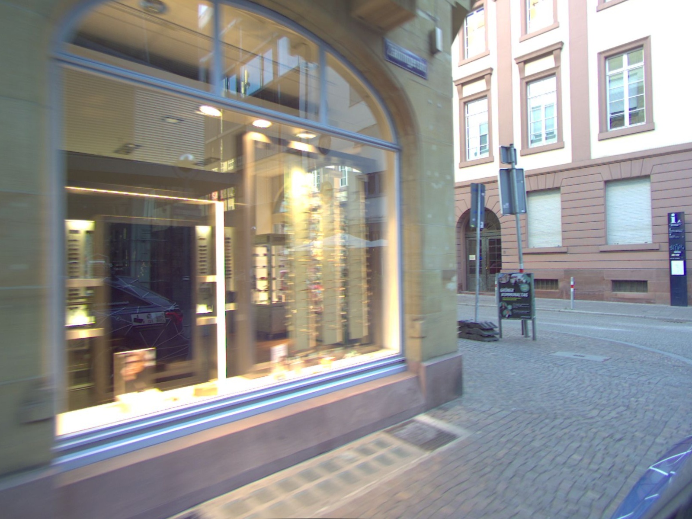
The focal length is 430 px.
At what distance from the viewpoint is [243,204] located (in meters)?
3.46

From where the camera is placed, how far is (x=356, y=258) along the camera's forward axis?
4.51m

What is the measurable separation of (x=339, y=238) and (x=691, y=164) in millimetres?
14596

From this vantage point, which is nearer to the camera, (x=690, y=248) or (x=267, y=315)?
(x=267, y=315)

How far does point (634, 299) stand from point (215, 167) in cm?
1433

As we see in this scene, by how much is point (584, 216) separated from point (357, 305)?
14.3m

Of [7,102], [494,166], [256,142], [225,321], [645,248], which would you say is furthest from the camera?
[494,166]

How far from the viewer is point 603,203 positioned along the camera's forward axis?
51.1 ft

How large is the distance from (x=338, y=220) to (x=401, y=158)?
3.20ft

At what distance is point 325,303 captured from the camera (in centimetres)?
418

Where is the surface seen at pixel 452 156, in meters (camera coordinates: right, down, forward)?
(1.15, -1.08, 4.75)

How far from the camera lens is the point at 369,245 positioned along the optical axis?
15.1ft

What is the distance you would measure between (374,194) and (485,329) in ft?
15.8

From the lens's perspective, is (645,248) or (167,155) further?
(645,248)

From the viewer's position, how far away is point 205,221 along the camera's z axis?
8.85m

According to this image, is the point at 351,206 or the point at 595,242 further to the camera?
the point at 595,242

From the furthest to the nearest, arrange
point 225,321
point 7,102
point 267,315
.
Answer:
point 225,321
point 267,315
point 7,102

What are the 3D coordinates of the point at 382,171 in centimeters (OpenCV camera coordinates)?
(39, -93, 472)

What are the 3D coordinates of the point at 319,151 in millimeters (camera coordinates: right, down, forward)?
(-251, -970, 3980)

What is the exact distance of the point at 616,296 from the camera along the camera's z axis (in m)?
15.3

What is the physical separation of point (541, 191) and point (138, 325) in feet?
50.1

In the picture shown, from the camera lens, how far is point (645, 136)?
14.7 meters

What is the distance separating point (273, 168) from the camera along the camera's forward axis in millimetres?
9171
